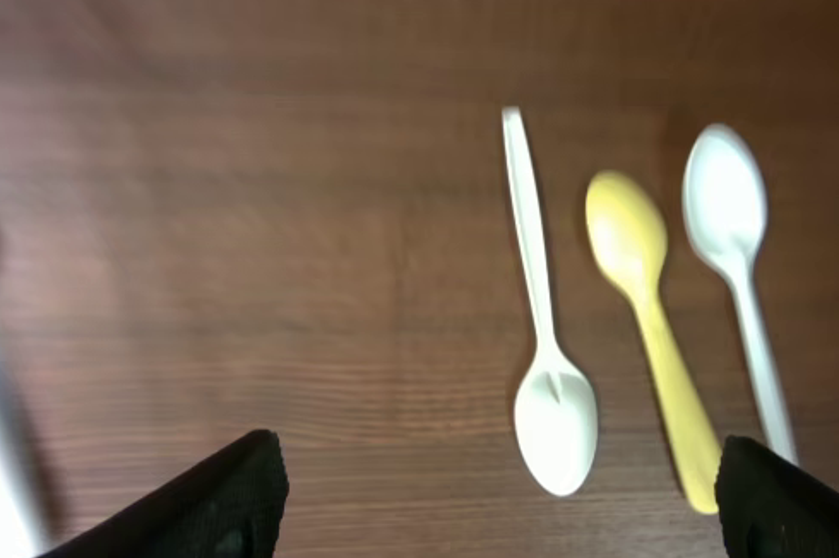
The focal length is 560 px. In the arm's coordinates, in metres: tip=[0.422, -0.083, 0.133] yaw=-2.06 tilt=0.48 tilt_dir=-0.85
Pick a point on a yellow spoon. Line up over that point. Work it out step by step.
Yellow spoon: at (629, 240)
Where the gripper would land: (439, 342)
Offset right in the image ≈ 0.079 m
Offset up in the image ≈ 0.045 m
Image right, in the arm's axes = (cos(yaw), sin(yaw)) = (cos(-2.06), sin(-2.06)) = (-0.470, -0.883)
Image up, in the arm's axes = (-sin(yaw), cos(yaw)) = (0.883, -0.470)
Move = offset right * image right + offset up * image up = 0.079 * (-0.470, -0.883) + 0.045 * (0.883, -0.470) = (0.003, -0.091) m
Target = tip + move = (0.422, -0.083) + (0.003, -0.091) = (0.425, -0.174) m
Length of the move = sqrt(0.003^2 + (-0.091)^2) = 0.091 m
Lined up before the move (within 0.02 m)? 0.091 >= 0.02, so no
